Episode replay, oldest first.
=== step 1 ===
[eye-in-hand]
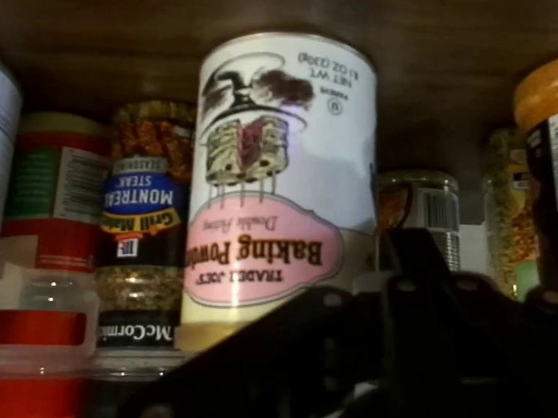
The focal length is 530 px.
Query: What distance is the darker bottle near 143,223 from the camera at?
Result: 20.6 cm
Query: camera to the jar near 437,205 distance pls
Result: 29.0 cm
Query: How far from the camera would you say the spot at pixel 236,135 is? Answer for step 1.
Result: 16.4 cm
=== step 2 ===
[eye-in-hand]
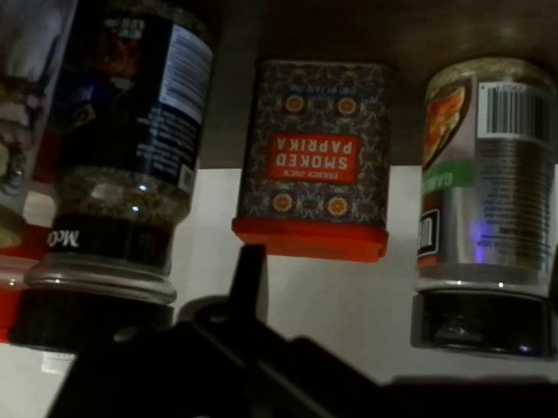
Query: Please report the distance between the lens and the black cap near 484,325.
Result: 19.0 cm
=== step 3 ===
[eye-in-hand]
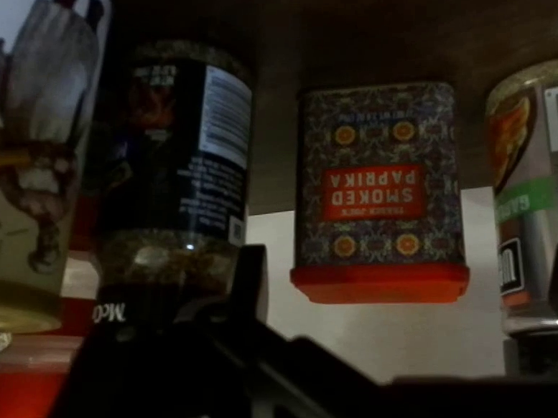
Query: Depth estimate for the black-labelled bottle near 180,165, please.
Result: 17.3 cm
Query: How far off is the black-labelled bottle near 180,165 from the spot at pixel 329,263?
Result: 6.2 cm
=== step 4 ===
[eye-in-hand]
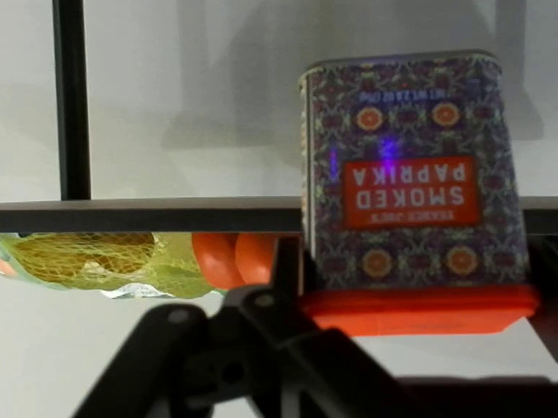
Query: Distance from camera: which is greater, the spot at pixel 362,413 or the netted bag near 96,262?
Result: the netted bag near 96,262
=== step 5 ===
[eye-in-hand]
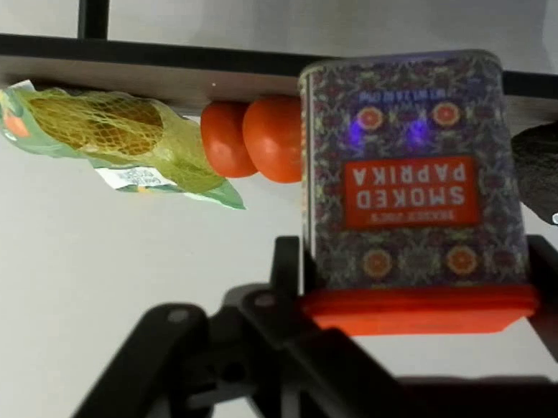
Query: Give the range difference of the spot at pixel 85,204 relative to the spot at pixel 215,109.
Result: 34.8 cm
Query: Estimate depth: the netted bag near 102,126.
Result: 41.9 cm
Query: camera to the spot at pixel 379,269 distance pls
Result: 13.7 cm
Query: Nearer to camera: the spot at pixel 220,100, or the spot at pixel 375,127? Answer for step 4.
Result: the spot at pixel 375,127
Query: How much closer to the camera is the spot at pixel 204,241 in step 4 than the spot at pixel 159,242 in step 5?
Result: 35.1 cm
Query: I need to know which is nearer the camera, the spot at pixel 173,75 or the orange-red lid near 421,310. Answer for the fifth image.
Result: the orange-red lid near 421,310
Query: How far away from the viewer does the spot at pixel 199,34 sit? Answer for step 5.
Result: 68.4 cm
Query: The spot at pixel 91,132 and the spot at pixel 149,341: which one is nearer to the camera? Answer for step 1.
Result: the spot at pixel 149,341
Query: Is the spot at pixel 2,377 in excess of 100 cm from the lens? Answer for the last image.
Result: nope
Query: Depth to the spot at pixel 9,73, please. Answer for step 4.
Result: 71.6 cm
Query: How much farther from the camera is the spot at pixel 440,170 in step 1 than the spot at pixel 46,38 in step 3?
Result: 15.6 cm
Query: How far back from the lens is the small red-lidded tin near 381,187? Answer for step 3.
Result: 19.4 cm
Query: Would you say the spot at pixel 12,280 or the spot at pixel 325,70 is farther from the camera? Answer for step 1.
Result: the spot at pixel 12,280
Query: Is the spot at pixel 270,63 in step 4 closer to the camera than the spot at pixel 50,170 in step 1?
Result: nope
